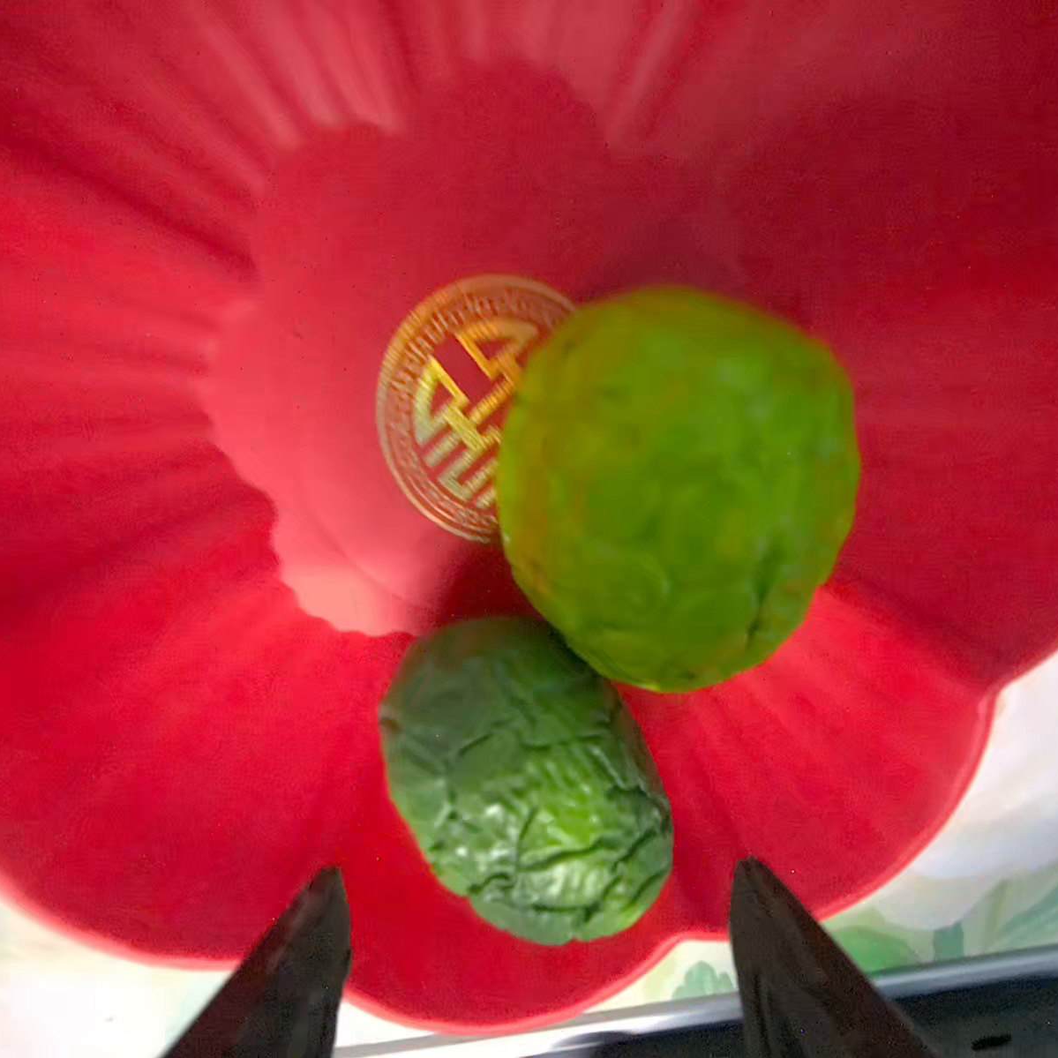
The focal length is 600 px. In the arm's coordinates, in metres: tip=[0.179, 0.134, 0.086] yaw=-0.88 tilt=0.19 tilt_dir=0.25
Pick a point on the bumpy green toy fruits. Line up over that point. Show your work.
Bumpy green toy fruits: pixel (676, 486)
Where the gripper would land: (522, 826)
Error right in the picture ≈ 0.025 m
Error up in the picture ≈ 0.057 m
Picture right, in the arm's axes = (cos(yaw), sin(yaw)) = (cos(-0.88), sin(-0.88)) = (0.637, -0.771)
Picture up, in the arm's axes = (-sin(yaw), cos(yaw)) = (0.771, 0.637)
Move = error right * picture right + error up * picture up = 0.025 * (0.637, -0.771) + 0.057 * (0.771, 0.637) = (0.060, 0.017) m
Goal = tip + move = (0.179, 0.134) + (0.060, 0.017) = (0.239, 0.151) m
Distance to move = sqrt(0.060^2 + 0.017^2) = 0.062 m
Lined up before the move (within 0.02 m)? 0.062 >= 0.02, so no
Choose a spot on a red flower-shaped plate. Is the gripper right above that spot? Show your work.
Red flower-shaped plate: pixel (39, 460)
Where the gripper would land: (522, 826)
Error right in the picture ≈ -0.095 m
Error up in the picture ≈ 0.056 m
Picture right, in the arm's axes = (cos(yaw), sin(yaw)) = (cos(-0.88), sin(-0.88)) = (0.637, -0.771)
Picture up, in the arm's axes = (-sin(yaw), cos(yaw)) = (0.771, 0.637)
Move = error right * picture right + error up * picture up = -0.095 * (0.637, -0.771) + 0.056 * (0.771, 0.637) = (-0.017, 0.109) m
Goal = tip + move = (0.179, 0.134) + (-0.017, 0.109) = (0.162, 0.243) m
Distance to move = sqrt((-0.017)^2 + 0.109^2) = 0.110 m
Lined up (within 0.02 m)? 0.110 >= 0.02, so no
